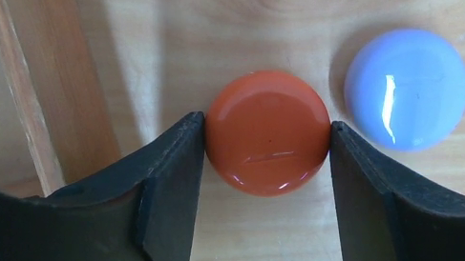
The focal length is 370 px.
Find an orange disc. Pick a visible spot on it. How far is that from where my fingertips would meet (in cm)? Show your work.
Where the fingertips would meet: pixel (266, 126), depth ≈ 14.9 cm
Orange disc: pixel (267, 123), depth ≈ 13.4 cm
Ahead = object depth - fingertip depth = 13.4 - 14.9 = -1.5 cm
Right of the fingertips ≈ 0.1 cm
Down from the fingertips ≈ -0.3 cm
Straight-line distance = √(ahead² + right² + down²) = √((-1.5)² + 0.1² + (-0.3)²) = 1.5 cm
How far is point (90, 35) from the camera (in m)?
0.146
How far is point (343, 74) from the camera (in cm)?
15.9
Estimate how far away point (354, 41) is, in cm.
15.7
